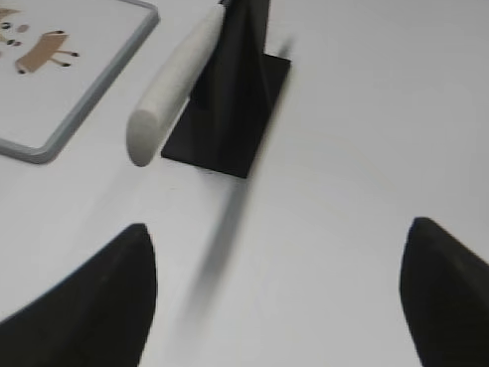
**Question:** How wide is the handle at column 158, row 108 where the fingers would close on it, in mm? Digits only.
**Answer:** 20

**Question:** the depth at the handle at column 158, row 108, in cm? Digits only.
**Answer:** 26

